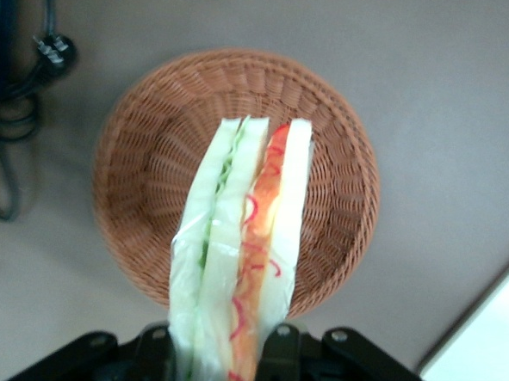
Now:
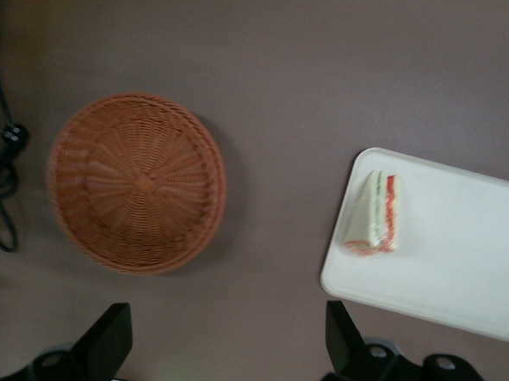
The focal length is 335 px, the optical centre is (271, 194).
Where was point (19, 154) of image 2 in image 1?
[52, 83]
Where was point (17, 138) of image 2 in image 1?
[59, 60]
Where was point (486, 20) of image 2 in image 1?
out of view
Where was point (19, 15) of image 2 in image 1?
out of view
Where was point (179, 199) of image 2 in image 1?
hidden
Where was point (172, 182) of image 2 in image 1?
hidden
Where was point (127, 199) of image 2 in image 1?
hidden
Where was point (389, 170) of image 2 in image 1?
out of view
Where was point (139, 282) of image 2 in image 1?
hidden
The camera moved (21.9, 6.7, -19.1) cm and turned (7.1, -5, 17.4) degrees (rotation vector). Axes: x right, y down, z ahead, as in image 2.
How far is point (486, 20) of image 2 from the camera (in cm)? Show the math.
Match in image 1: out of view, so can't triangulate
Depth by eye ≈ 52.9 cm
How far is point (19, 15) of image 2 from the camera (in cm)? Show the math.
Match in image 1: out of view, so can't triangulate
Depth by eye ≈ 56.0 cm
